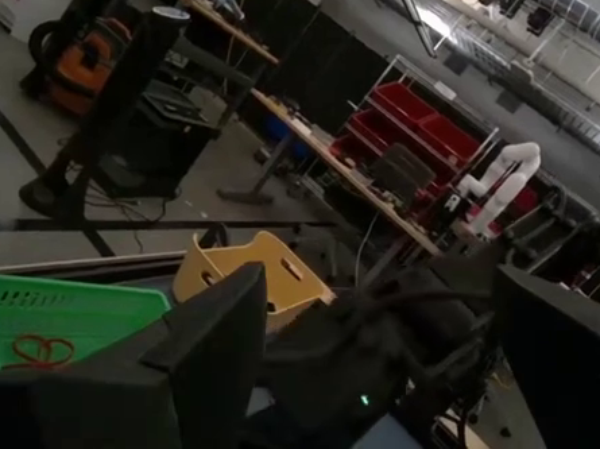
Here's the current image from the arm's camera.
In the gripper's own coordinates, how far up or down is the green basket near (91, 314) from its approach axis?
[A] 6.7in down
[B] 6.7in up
[A]

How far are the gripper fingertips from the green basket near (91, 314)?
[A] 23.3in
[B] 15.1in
[B]

